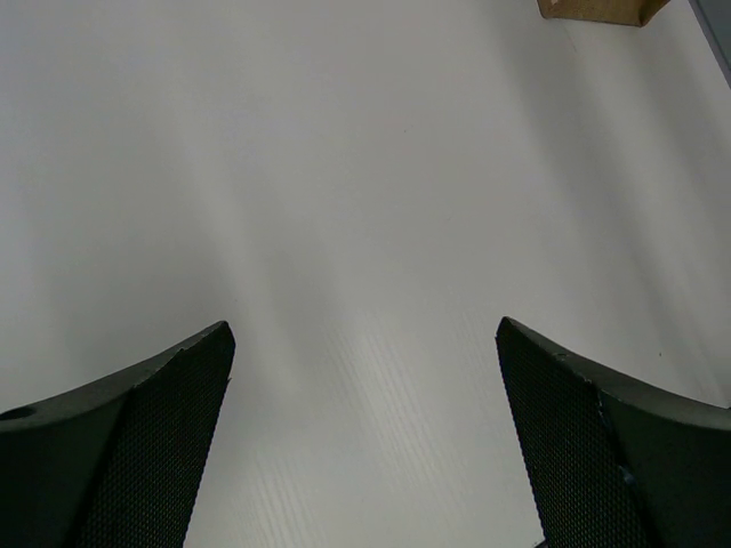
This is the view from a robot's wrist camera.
Q: Give the 3D distance separating the surface at x=645, y=39 and the surface at x=215, y=440.
a. 32.1 centimetres
b. 56.5 centimetres
A: b
Q: Give the 3D distance separating the surface at x=25, y=520 and the surface at x=512, y=491.
a. 31.4 centimetres
b. 14.8 centimetres
c. 7.0 centimetres
d. 3.3 centimetres
A: a
Q: Give the 3D distance separating the surface at x=706, y=259 and the surface at x=377, y=151.
a. 11.1 centimetres
b. 61.8 centimetres
c. 34.9 centimetres
d. 19.7 centimetres
A: c
Q: Guess how far the surface at x=512, y=491 is from the lens.
a. 7.2 centimetres
b. 31.4 centimetres
c. 15.1 centimetres
d. 65.3 centimetres
A: b
Q: Could you estimate how far the surface at x=706, y=259 is from the camera?
a. 43.4 centimetres
b. 10.8 centimetres
c. 21.6 centimetres
A: a
Q: Report the depth value at the surface at x=215, y=440.
a. 46.6 centimetres
b. 25.6 centimetres
A: b
Q: Estimate how far from the lens the surface at x=645, y=39 is.
a. 47.5 centimetres
b. 32.9 centimetres
A: a
